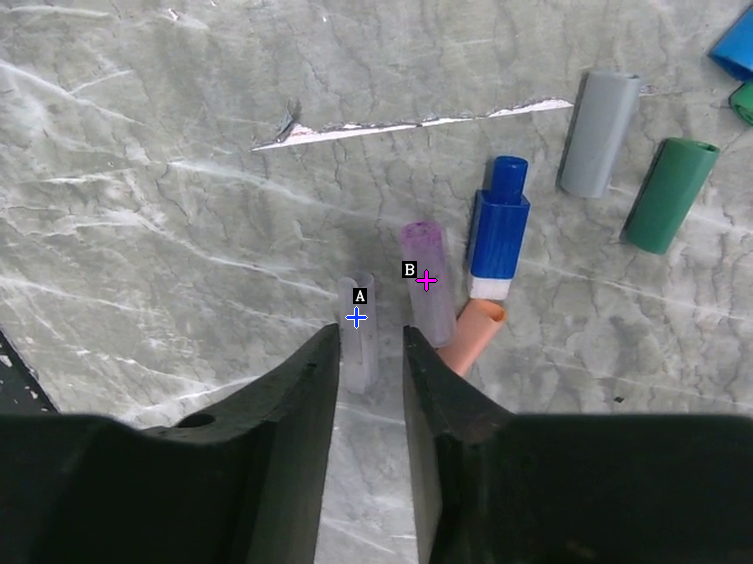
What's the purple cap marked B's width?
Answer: Around 1.3 cm, I'd say.
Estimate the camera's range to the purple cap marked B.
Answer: 13.6 cm, roughly.
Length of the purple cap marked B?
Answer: Around 4.1 cm, longest side.
